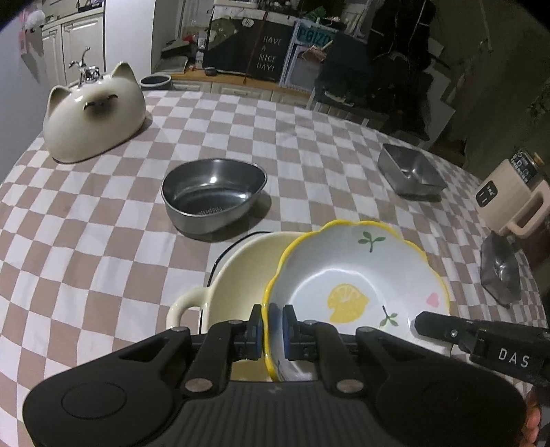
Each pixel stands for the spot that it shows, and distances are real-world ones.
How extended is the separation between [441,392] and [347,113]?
1877mm

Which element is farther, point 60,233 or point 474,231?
point 474,231

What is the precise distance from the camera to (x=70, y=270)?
0.679ft

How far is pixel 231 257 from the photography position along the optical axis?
190 millimetres

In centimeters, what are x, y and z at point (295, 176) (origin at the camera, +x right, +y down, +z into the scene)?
(3.0, -10.8, 36.1)

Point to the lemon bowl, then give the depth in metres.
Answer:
(354,292), 0.190 metres

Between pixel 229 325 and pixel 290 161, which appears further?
pixel 290 161

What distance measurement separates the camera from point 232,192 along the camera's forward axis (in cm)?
29.6

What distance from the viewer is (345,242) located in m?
0.19

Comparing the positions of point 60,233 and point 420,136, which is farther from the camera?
point 420,136

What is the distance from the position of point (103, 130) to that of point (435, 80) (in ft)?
7.68

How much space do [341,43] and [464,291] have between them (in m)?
1.78

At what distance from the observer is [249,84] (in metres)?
1.68

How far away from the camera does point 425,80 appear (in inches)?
57.75

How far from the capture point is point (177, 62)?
1575 mm

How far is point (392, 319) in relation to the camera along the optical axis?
18.4cm

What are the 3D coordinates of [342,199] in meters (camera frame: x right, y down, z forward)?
(0.098, -0.075, 0.360)

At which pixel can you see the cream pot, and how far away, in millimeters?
[237, 275], 192 millimeters

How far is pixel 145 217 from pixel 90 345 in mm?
152
